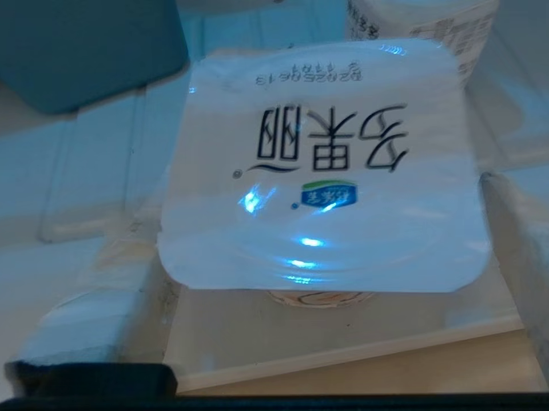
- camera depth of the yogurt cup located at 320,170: 3.1 in
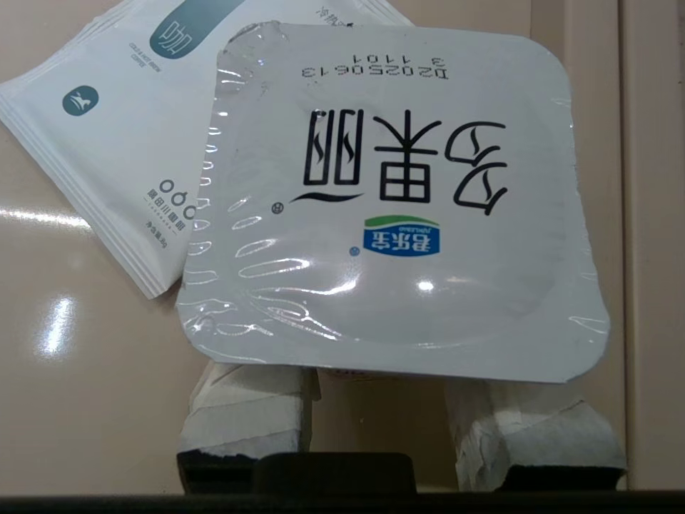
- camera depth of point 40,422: 5.1 in
